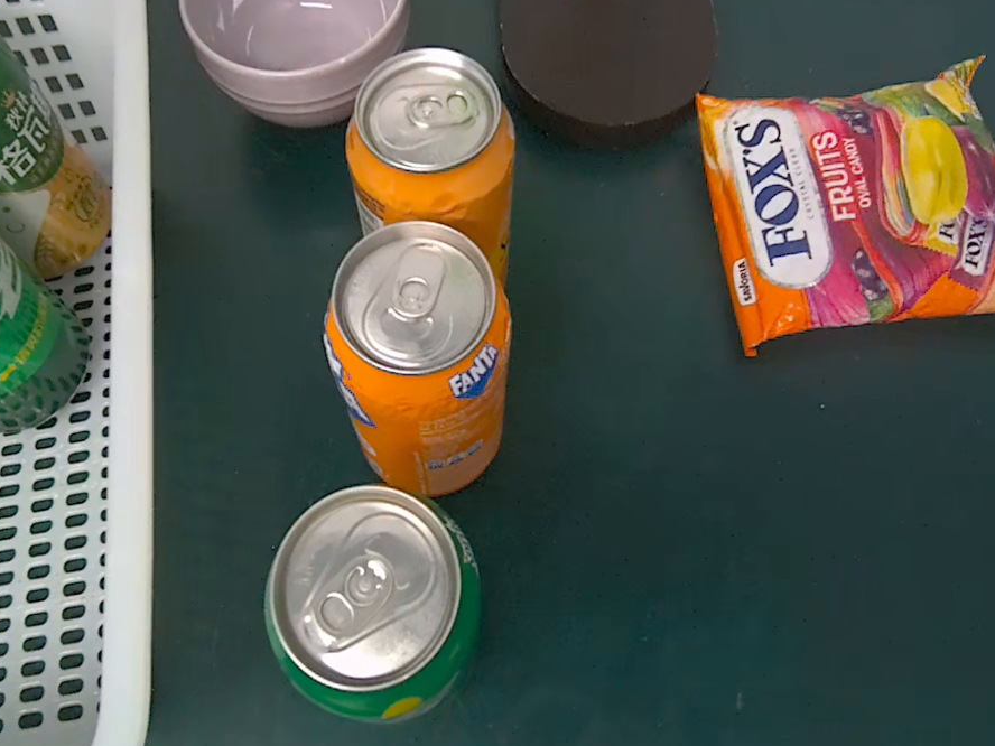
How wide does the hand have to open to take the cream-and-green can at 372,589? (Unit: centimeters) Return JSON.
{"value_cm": 6.4}

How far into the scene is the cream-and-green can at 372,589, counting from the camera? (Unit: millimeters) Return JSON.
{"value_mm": 225}

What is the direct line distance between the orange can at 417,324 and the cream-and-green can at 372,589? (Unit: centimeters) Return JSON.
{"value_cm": 8.5}

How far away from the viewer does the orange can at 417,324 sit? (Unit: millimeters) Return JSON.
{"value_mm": 258}

